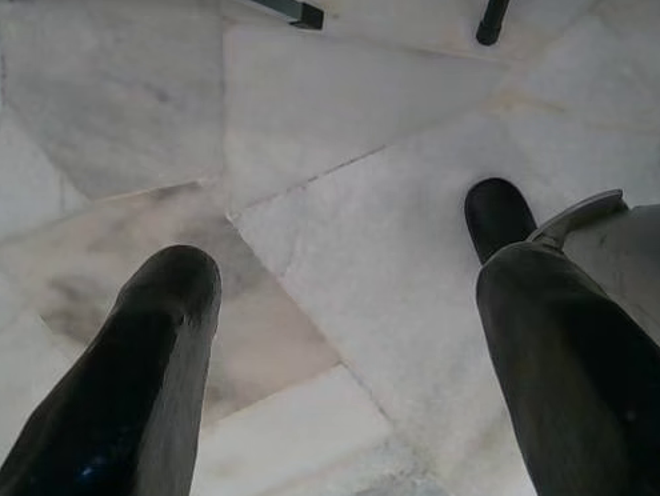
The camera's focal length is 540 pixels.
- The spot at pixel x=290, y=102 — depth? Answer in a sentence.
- The depth is 598 mm.
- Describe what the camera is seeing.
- The camera looks down at a pale stone floor, with two dark gripper fingers reaching in from the bottom corners. A dark rounded object and a grey curved piece are near the right finger. The ends of two dark leg-like pieces show at the top edge.
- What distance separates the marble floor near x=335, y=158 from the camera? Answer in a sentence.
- I'd say 599 mm.
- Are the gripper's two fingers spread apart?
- Yes, there is a wide gap between the two fingers.
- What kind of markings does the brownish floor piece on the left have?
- It has cloudy, darker grey-brown patches like the veining in marble.
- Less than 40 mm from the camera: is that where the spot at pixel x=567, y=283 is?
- Nope.
